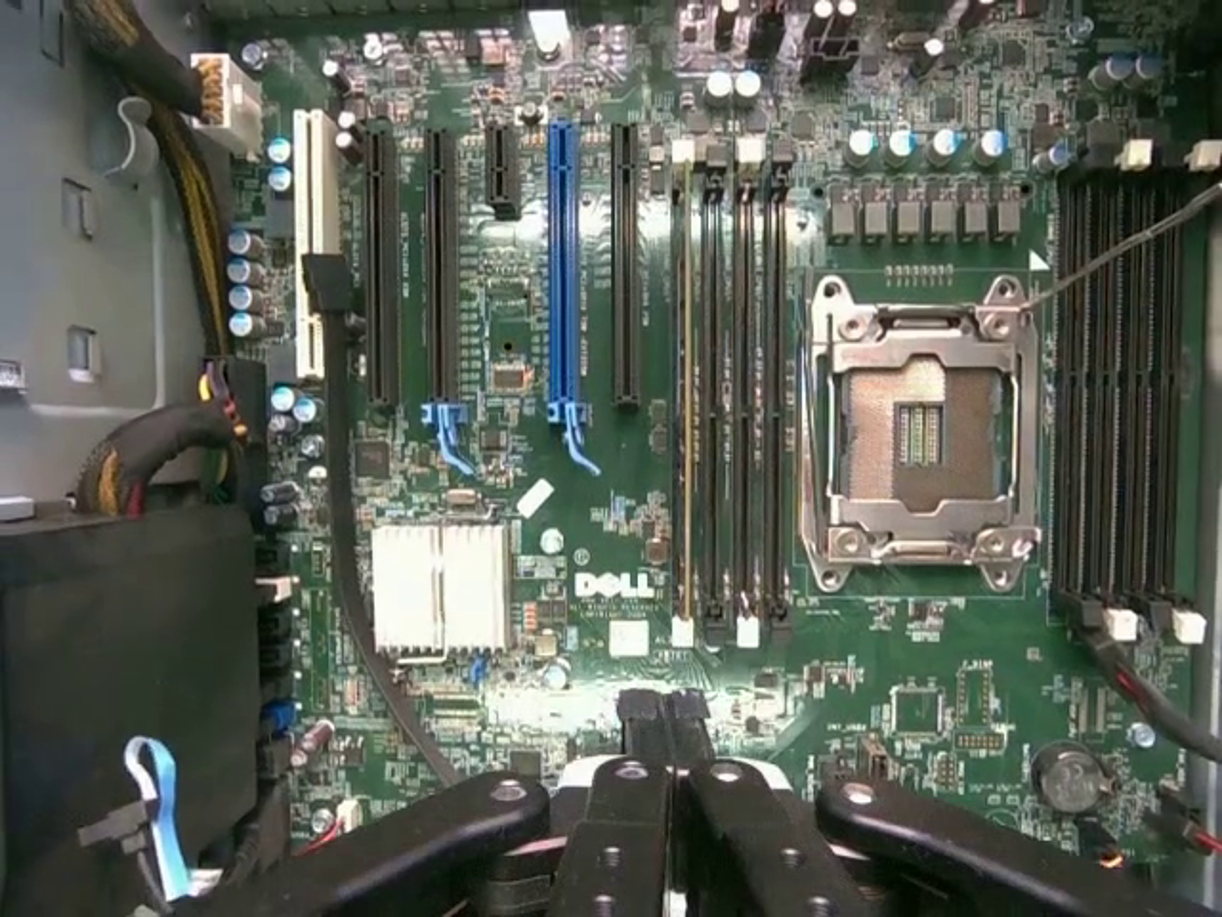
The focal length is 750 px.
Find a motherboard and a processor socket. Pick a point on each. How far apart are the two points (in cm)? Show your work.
Motherboard: pixel (732, 419), depth: about 24.8 cm
Processor socket: pixel (919, 467), depth: about 24.5 cm
Offset across the image: about 6.3 cm
Depth offset = 24.8 - 24.5 = 0.3 cm
Distance = sqrt(offset across the image^2 + depth offset^2) = sqrt(6.3^2 + 0.3^2) = 6.3 cm
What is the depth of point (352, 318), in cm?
24.5
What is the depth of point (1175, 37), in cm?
23.8
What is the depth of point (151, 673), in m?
0.187
